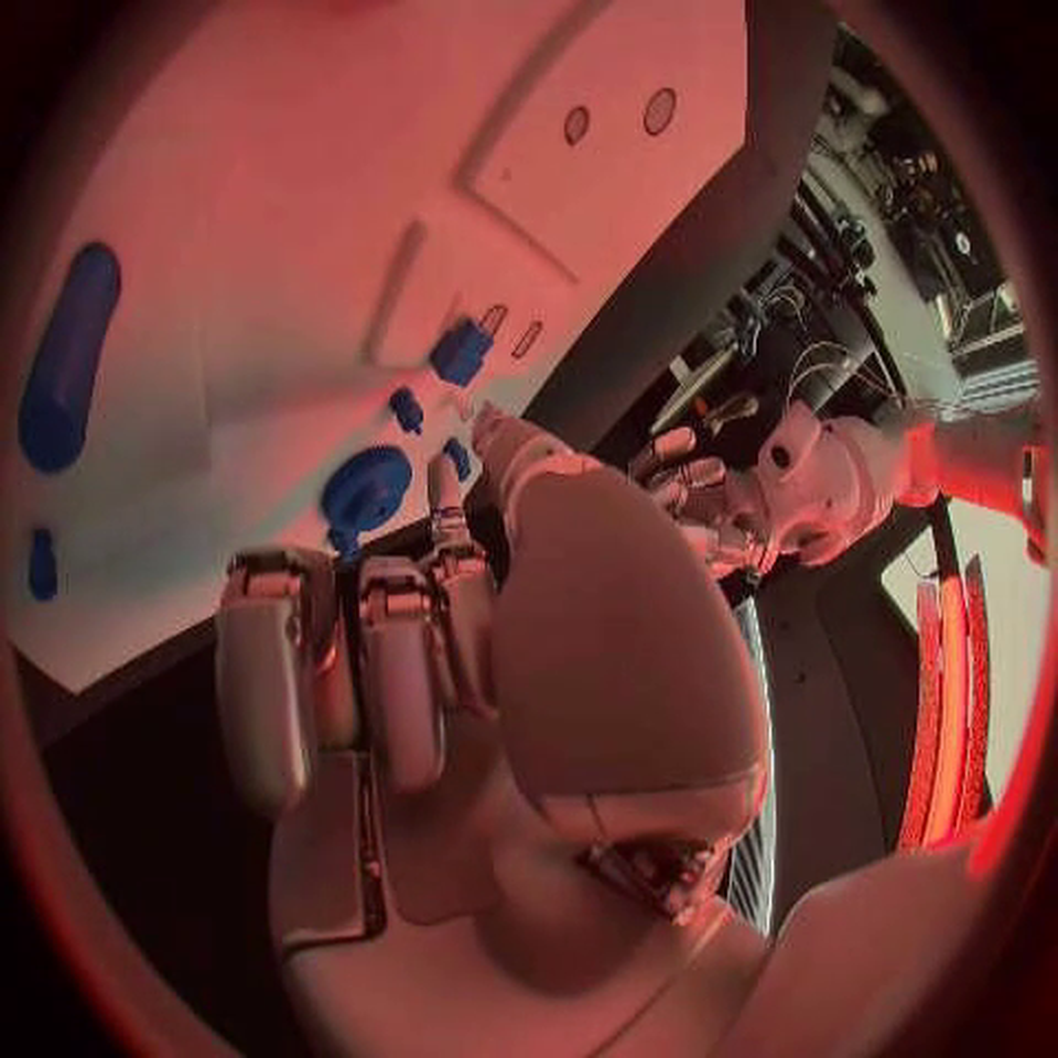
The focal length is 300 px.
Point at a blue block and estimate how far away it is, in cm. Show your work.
Location: (459, 353)
Endpoints: (444, 378), (479, 325)
Size in the image = sqrt((479 - 444)^2 + (378 - 325)^2) = 64 px
Physical size: about 2.6 cm
Depth = focal length * physical size / size in the image = 300 * 2.6 / 64 = 12.2 cm
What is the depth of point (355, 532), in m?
0.178
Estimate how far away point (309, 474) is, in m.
0.134
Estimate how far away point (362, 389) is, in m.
0.122
